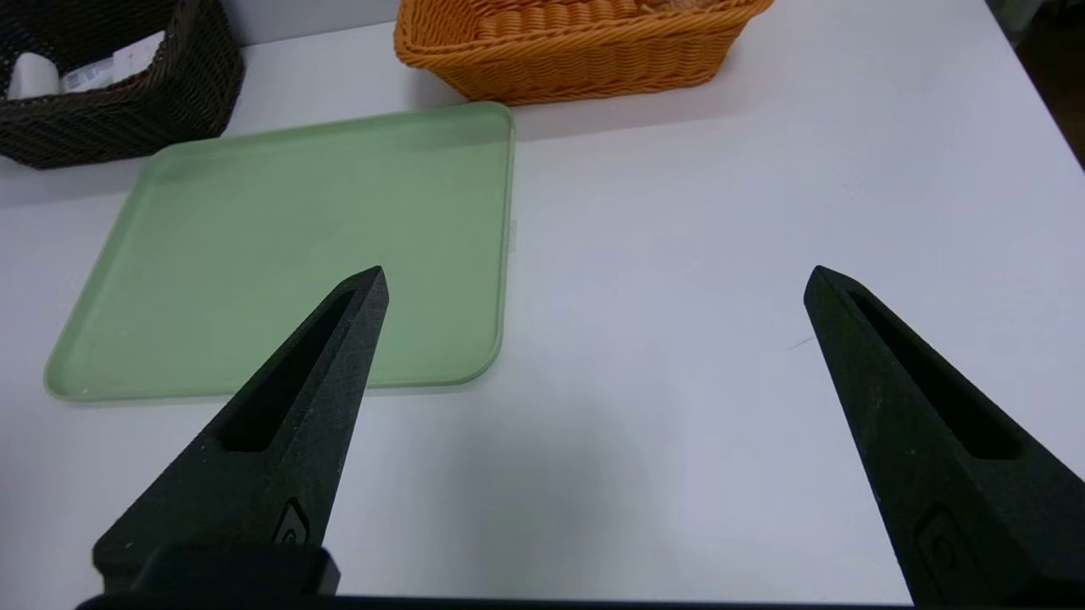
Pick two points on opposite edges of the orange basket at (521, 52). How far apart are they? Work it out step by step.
Physical size ≈ 25.8 cm
Edges: (396, 52), (726, 52)
Size in pixels = 726 - 396 = 330 px
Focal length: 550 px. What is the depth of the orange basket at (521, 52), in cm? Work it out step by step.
Depth = focal length × physical size / size in pixels = 550 × 25.8 / 330 = 43.0 cm
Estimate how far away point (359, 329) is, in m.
0.102
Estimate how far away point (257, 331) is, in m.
0.429
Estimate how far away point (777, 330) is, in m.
0.355
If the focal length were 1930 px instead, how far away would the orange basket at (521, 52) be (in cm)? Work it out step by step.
Depth = focal length × physical size / size in pixels = 1930 × 25.8 / 330 = 150.9 cm
